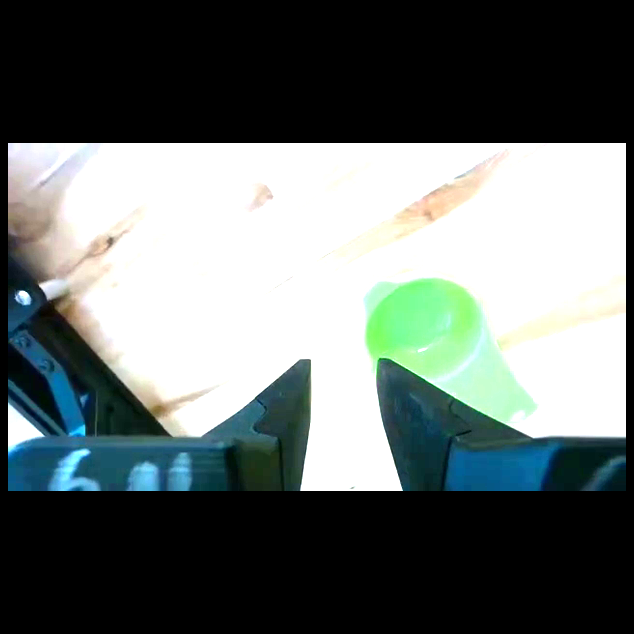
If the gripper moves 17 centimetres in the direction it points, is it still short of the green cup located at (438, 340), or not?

no

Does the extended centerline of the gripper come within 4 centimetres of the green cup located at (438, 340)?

no

